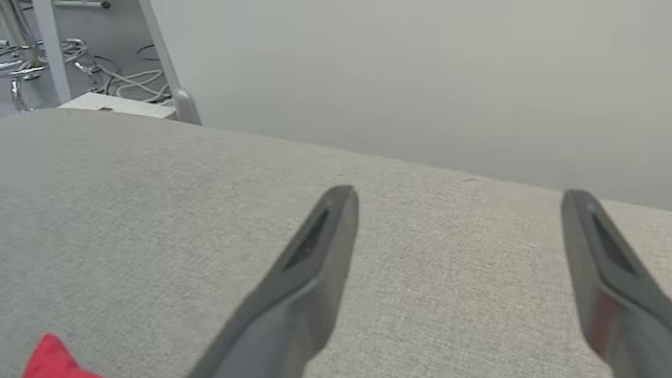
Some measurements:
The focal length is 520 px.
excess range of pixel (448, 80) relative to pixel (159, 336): 291mm
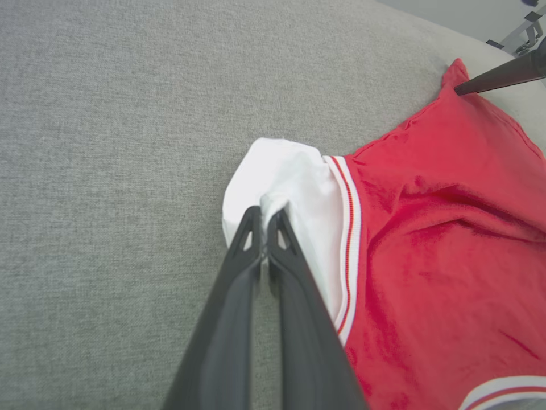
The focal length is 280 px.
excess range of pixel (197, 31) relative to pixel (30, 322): 90mm
